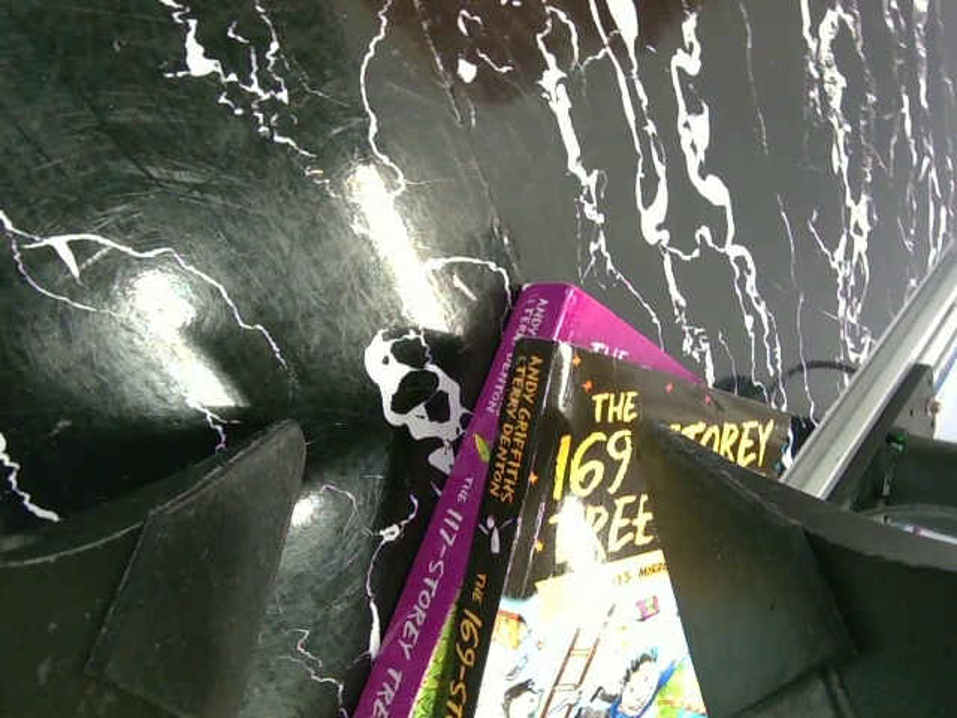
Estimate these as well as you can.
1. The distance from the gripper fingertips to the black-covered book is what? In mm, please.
64 mm
